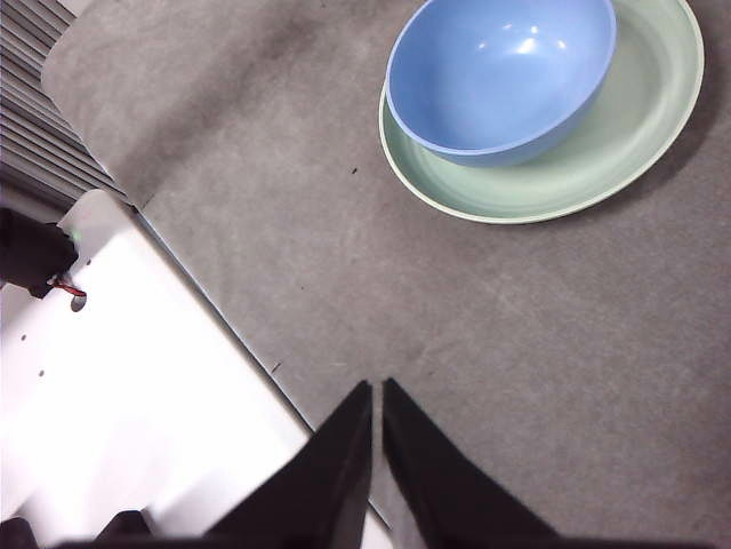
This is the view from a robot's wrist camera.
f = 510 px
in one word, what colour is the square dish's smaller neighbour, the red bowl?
blue

Figure out whether pixel (489, 315) or pixel (16, 263) is nearer the camera.
pixel (489, 315)

Estimate the camera's range to pixel (666, 32). Roughly is fine.
319 millimeters

Seen from the camera, which is farther off, the bowl at (498, 73) or the plate at (616, 149)?
the bowl

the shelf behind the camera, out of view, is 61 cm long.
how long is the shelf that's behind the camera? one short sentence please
the shelf is 61 cm long.

Who's farther from the camera here, pixel (554, 487) or pixel (369, 133)?
pixel (369, 133)

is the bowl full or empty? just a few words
it looks empty

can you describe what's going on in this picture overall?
a blue bowl sits tilted on a pale green plate on a grey surface. there's a white panel with a black part and a bit of red wire on the left, and dark gripper fingers poke in from the bottom.

